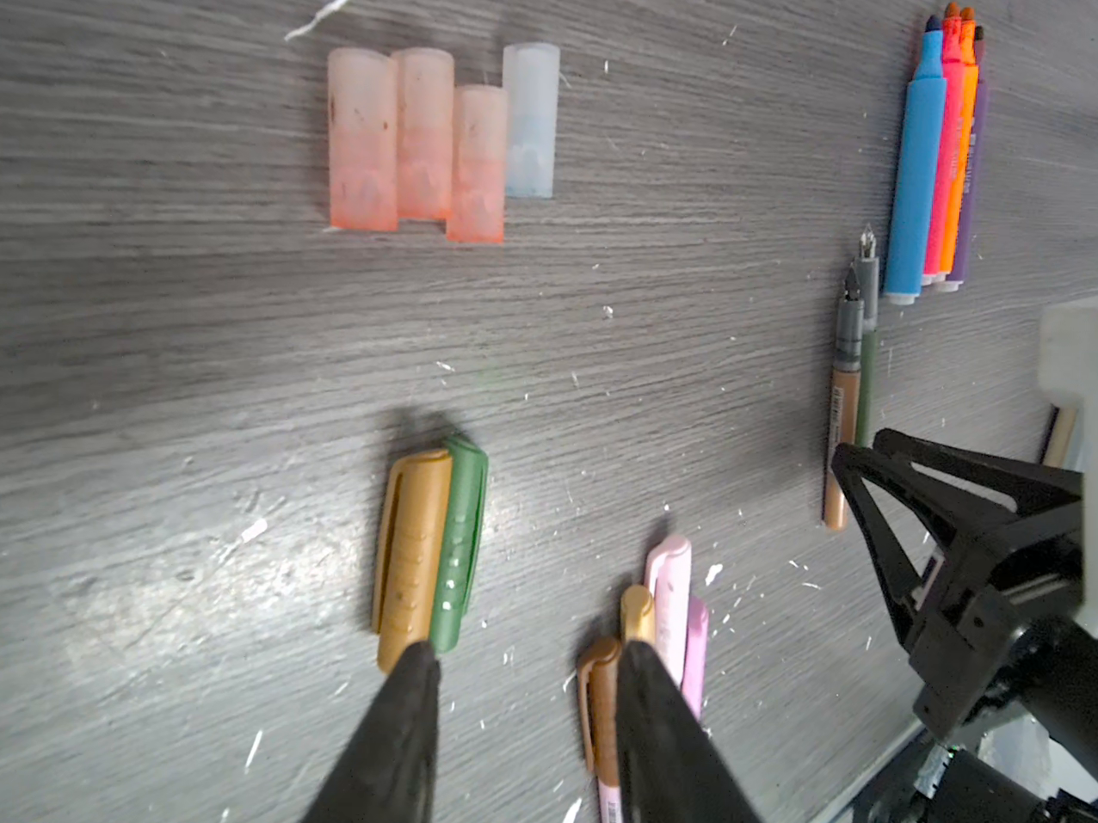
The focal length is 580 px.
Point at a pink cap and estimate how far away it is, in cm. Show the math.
Position in the image: (361, 70)
Opposite edges: (329, 139), (396, 139)
Span in the image = 396 - 329 = 67 px
Physical span ~ 1.5 cm
Distance = focal length * physical span / span in the image = 580 * 1.5 / 67 = 13.0 cm
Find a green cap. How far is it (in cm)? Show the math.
Position in the image: (465, 514)
Opposite edges: (451, 648), (467, 440)
Span in the image = sqrt((467 - 451)**2 + (648 - 440)**2) = 209 px
Physical span ~ 5.8 cm
Distance = focal length * physical span / span in the image = 580 * 5.8 / 209 = 16.1 cm
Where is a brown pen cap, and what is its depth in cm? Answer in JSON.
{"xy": [597, 665], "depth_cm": 20.7}
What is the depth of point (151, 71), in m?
0.12
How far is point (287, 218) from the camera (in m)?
0.13
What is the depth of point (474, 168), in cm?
14.4
